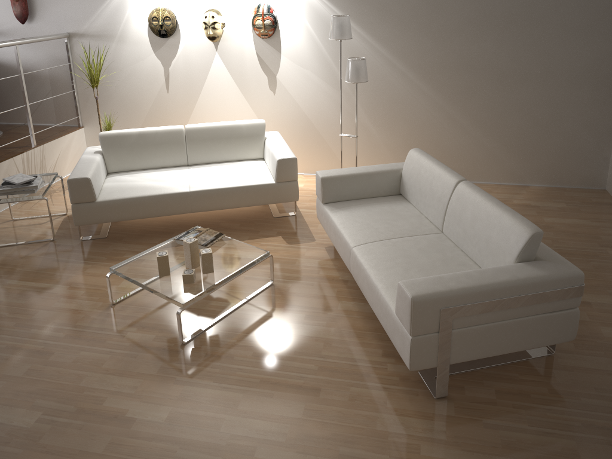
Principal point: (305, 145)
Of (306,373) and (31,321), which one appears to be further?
(31,321)

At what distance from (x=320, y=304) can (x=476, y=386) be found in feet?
3.43

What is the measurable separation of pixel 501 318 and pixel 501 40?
304cm

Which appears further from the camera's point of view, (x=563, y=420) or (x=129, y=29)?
(x=129, y=29)

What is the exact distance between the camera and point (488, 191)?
16.3 ft

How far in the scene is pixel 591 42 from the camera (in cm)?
462

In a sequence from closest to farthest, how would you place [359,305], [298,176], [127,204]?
[359,305]
[127,204]
[298,176]

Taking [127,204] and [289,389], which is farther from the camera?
[127,204]

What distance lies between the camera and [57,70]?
582 centimetres

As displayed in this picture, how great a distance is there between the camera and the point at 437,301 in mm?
2341

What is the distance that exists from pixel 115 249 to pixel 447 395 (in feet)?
8.79

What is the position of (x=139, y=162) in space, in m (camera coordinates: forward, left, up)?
(4.60, 1.46, -0.14)

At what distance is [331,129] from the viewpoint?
5354mm

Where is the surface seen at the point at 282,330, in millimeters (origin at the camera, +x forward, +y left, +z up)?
(3036, 137, -1073)

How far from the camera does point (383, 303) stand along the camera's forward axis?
2679 mm

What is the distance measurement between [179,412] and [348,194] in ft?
6.20

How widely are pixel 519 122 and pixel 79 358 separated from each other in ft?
13.5

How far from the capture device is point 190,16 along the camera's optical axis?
5320 millimetres

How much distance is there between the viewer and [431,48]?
4.92 metres

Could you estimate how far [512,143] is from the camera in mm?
5015

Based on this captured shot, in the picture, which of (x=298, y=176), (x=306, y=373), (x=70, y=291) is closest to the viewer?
(x=306, y=373)

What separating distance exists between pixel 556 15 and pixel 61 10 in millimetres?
4940

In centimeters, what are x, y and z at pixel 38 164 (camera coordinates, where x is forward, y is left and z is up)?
(527, 270, -19)
